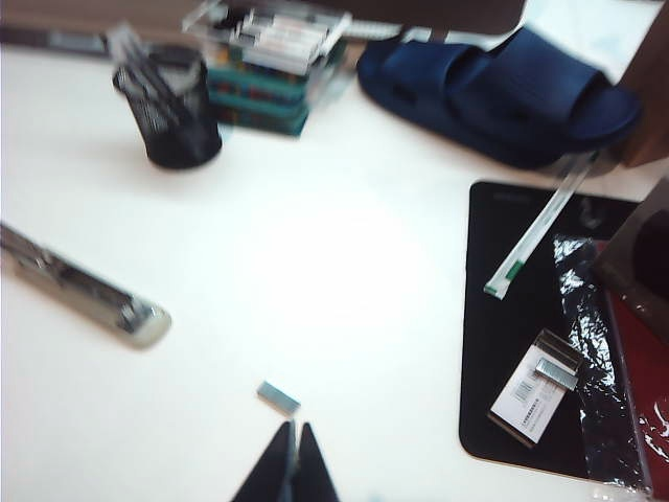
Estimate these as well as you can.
How far does the camera sit from the stapler @ (85, 294)? 0.403 meters
Quick one: depth of the black mat @ (512, 333)? 0.405 meters
depth of the staples @ (279, 397) 0.371 meters
How far is the staple box @ (538, 388) from where the picture was taken? 0.362 meters
What depth would a depth sensor at the camera report for pixel (324, 82)? 0.602 meters
I'd like the distance from the camera to pixel (20, 121). 0.568 meters
